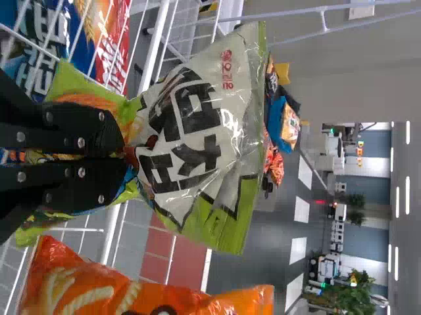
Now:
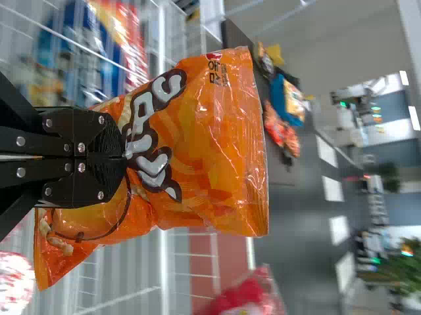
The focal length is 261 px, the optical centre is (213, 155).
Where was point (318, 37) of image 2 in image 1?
[330, 67]
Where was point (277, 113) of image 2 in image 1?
[270, 136]
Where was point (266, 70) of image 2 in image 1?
[270, 89]
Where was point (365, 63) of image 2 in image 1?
[368, 105]
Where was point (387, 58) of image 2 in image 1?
[390, 105]
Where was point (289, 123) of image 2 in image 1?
[279, 149]
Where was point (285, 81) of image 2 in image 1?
[286, 105]
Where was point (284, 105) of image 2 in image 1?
[279, 130]
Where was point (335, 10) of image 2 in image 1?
[355, 45]
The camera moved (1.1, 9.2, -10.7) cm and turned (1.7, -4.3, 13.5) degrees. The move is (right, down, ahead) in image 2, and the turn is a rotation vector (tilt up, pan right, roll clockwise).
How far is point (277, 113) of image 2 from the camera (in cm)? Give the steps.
Same point in image 1: (270, 136)
Lens distortion: small
Without the rotation = (270, 136) rotated by (-1.7, 4.3, -13.5) degrees = (285, 128)
Shift in y = 128 − 113 = 15 px
Pixels from centre = 128 − 155 = -27 px
Depth = (focal length × move down − pixels from centre × move ahead) / shift = (261 × 9.2 − (-27) × (-10.7)) / 15 = (2401.2 − 288.9) / 15 = 2112.3 / 15 = 140.8 cm
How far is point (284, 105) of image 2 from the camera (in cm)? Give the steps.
Same point in image 1: (279, 130)
Lens distortion: small
Without the rotation = (279, 130) rotated by (-1.7, 4.3, -13.5) degrees = (293, 120)
Shift in y = 120 − 105 = 15 px
Pixels from centre = 120 − 155 = -35 px
Depth = (focal length × move down − pixels from centre × move ahead) / shift = (261 × 9.2 − (-35) × (-10.7)) / 15 = (2401.2 − 374.5) / 15 = 2026.7 / 15 = 135.1 cm
